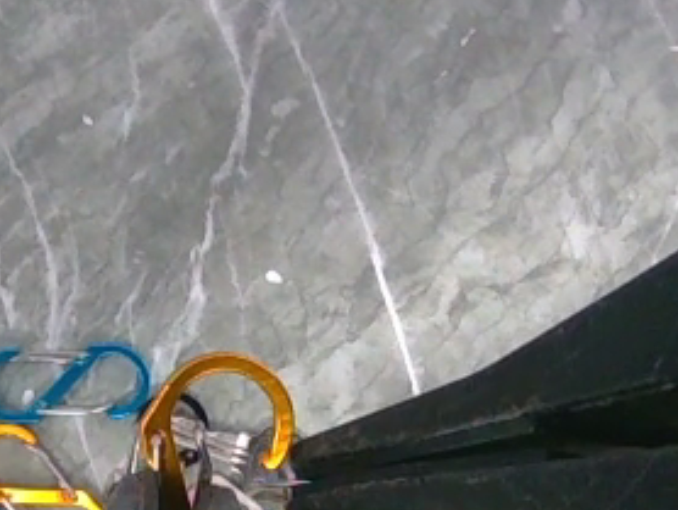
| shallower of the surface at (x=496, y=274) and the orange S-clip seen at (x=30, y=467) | orange S-clip seen at (x=30, y=467) |
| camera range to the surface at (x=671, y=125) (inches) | 13.7 |
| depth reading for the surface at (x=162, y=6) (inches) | 12.2 |
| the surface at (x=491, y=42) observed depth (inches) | 13.2 |
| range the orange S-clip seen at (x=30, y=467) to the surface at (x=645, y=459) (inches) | 8.3 |
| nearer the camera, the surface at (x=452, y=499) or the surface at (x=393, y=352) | surface at (x=452, y=499) |
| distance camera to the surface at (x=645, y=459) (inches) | 4.3 |
